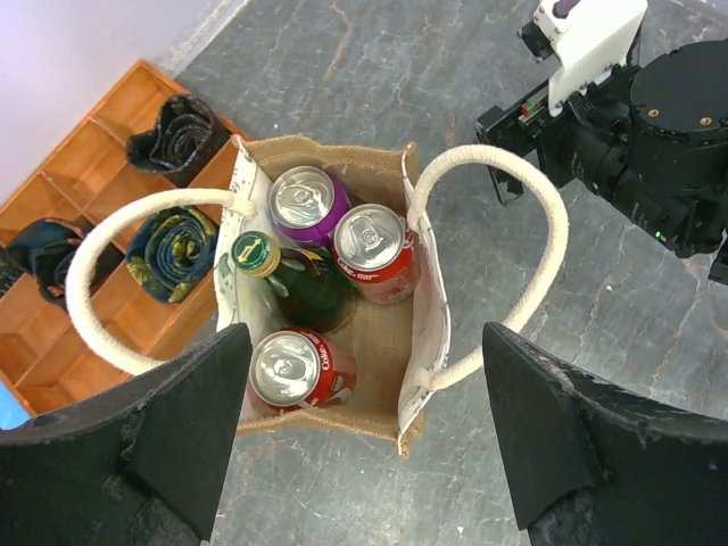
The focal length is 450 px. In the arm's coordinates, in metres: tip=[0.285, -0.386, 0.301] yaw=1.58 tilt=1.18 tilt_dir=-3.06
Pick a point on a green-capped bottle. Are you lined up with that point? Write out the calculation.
Green-capped bottle: pixel (316, 300)
Where the gripper would land, going straight down: (412, 371)
Gap right in the image ≈ -0.071 m
Gap up in the image ≈ 0.054 m
Image right, in the arm's axes = (cos(yaw), sin(yaw)) = (cos(1.58), sin(1.58)) = (-0.009, 1.000)
Image up, in the arm's axes = (-sin(yaw), cos(yaw)) = (-1.000, -0.009)
Move = gap right × image right + gap up × image up = -0.071 × (-0.009, 1.000) + 0.054 × (-1.000, -0.009) = (-0.053, -0.071) m
New position = tip + move = (0.285, -0.386) + (-0.053, -0.071) = (0.232, -0.457) m
Distance to move = √((-0.053)² + (-0.071)²) = 0.089 m
Lined up (within 0.02 m)? 0.089 ≥ 0.02, so no
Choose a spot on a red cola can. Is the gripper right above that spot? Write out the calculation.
Red cola can: pixel (299, 370)
Where the gripper would land, going straight down: (412, 371)
Gap right in the image ≈ -0.079 m
Gap up in the image ≈ 0.001 m
Image right, in the arm's axes = (cos(yaw), sin(yaw)) = (cos(1.58), sin(1.58)) = (-0.009, 1.000)
Image up, in the arm's axes = (-sin(yaw), cos(yaw)) = (-1.000, -0.009)
Move = gap right × image right + gap up × image up = -0.079 × (-0.009, 1.000) + 0.001 × (-1.000, -0.009) = (0.000, -0.079) m
New position = tip + move = (0.285, -0.386) + (0.000, -0.079) = (0.285, -0.465) m
Distance to move = √(0.000² + (-0.079)²) = 0.079 m
Lined up (within 0.02 m)? 0.079 ≥ 0.02, so no
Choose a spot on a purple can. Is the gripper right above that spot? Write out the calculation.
Purple can: pixel (309, 201)
Where the gripper would land, going straight down: (412, 371)
Gap right in the image ≈ -0.074 m
Gap up in the image ≈ 0.132 m
Image right, in the arm's axes = (cos(yaw), sin(yaw)) = (cos(1.58), sin(1.58)) = (-0.009, 1.000)
Image up, in the arm's axes = (-sin(yaw), cos(yaw)) = (-1.000, -0.009)
Move = gap right × image right + gap up × image up = -0.074 × (-0.009, 1.000) + 0.132 × (-1.000, -0.009) = (-0.131, -0.075) m
New position = tip + move = (0.285, -0.386) + (-0.131, -0.075) = (0.154, -0.461) m
Distance to move = √((-0.131)² + (-0.075)²) = 0.151 m
Lined up (within 0.02 m)? 0.151 ≥ 0.02, so no
